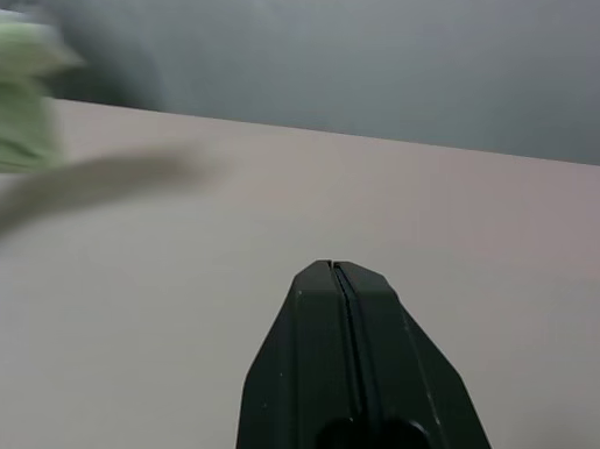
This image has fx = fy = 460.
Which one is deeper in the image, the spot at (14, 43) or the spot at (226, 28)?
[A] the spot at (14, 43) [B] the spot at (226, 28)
[B] the spot at (226, 28)
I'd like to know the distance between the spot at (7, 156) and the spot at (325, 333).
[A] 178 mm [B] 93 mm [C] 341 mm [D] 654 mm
[C] 341 mm
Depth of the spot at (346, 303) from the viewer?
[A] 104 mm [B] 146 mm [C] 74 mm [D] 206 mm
[C] 74 mm
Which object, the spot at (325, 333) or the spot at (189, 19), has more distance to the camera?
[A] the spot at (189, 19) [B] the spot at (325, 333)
[A] the spot at (189, 19)
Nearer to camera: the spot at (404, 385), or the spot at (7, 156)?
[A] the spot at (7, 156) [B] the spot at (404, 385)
[B] the spot at (404, 385)
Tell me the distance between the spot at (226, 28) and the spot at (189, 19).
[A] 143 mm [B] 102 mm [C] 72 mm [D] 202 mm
[C] 72 mm
